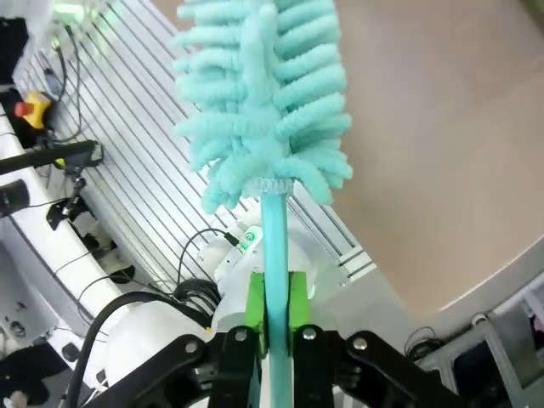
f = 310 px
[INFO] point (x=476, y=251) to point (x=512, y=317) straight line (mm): 1337
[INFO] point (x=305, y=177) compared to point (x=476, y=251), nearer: point (x=305, y=177)
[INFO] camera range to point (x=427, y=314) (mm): 410
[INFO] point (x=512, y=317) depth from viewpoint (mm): 1163
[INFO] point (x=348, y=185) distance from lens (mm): 384
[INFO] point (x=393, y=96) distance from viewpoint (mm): 335
